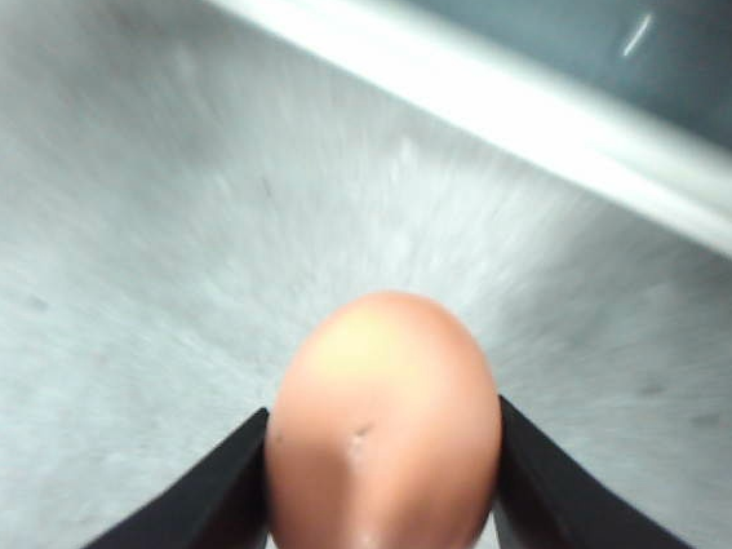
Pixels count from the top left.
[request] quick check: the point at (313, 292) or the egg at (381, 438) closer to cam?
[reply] Looks like the egg at (381, 438).
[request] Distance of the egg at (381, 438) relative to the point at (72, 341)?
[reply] It's about 23.8 cm.
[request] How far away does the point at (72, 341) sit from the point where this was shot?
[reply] About 27.8 cm from the camera.
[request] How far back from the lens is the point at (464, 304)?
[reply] It's about 25.8 cm away.
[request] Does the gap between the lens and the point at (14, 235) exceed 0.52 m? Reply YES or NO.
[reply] NO
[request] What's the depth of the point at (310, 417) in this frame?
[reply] Close to 9.1 cm.
